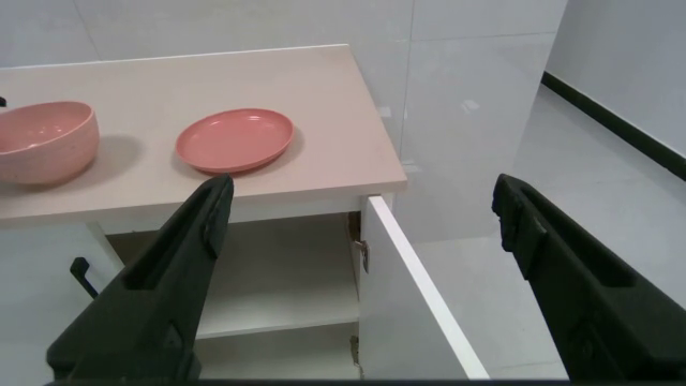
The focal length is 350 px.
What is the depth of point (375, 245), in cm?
46.1
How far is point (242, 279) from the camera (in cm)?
76.2
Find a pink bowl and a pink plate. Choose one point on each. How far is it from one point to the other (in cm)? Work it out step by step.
Pink bowl: pixel (48, 130), depth ≈ 50.4 cm
Pink plate: pixel (239, 138), depth ≈ 53.8 cm
Gap across the image ≈ 26.8 cm
Depth gap = 53.8 - 50.4 = 3.4 cm
Distance = √(gap across the image² + depth gap²) = √(26.8² + 3.4²) = 27.0 cm
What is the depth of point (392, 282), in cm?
42.4
